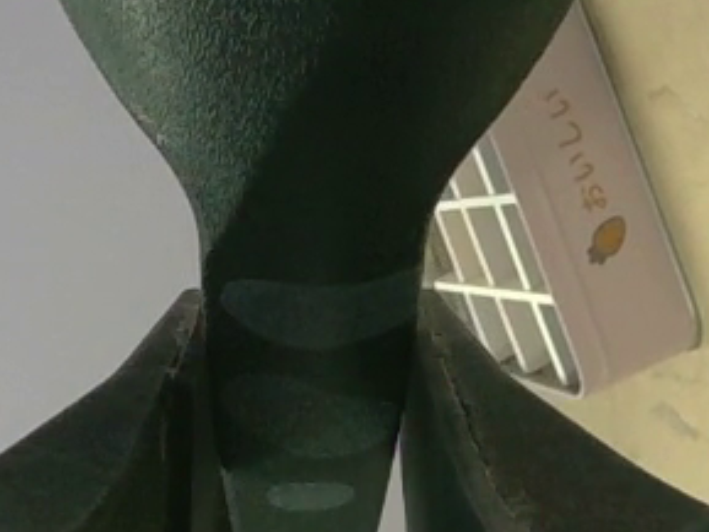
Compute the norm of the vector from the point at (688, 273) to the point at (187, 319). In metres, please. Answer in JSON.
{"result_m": 0.353}
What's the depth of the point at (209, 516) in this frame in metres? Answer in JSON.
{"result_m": 0.124}
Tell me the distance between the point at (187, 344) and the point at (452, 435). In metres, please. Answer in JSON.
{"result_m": 0.036}
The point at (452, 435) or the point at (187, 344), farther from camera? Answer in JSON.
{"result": "point at (187, 344)"}
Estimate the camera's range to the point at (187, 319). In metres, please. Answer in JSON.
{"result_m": 0.128}
